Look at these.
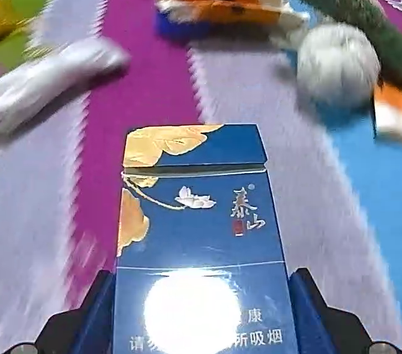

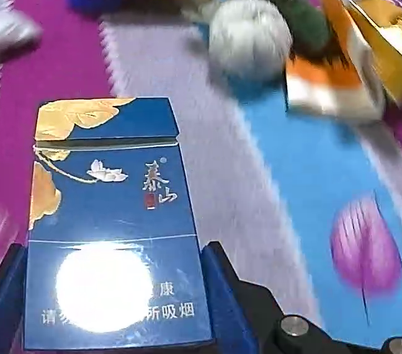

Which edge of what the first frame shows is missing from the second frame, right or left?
Left

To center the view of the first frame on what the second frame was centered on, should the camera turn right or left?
Right

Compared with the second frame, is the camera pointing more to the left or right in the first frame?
Left

